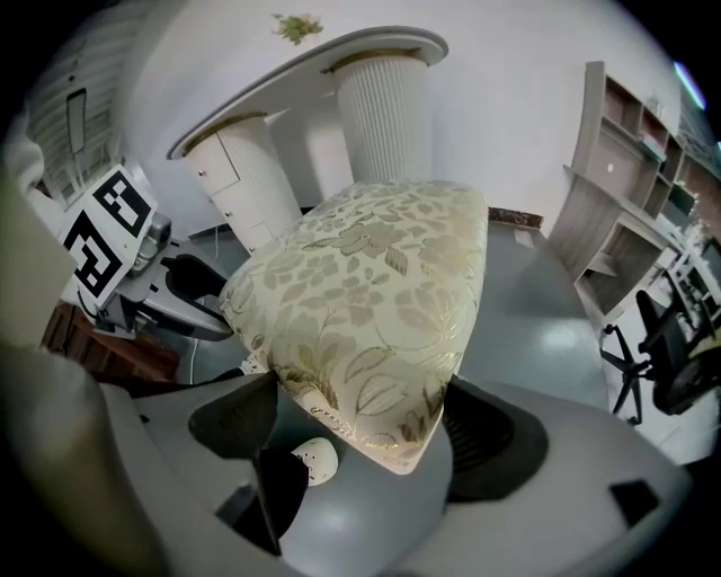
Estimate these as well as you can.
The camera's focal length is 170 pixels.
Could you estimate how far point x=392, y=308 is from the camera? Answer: 8.4 centimeters
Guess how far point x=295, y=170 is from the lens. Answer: 89.1 centimeters
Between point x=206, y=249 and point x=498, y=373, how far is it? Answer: 228.2 centimeters
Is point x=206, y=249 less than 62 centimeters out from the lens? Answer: no
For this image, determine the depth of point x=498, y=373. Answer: 37.9 centimeters
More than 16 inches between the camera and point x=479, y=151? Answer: yes
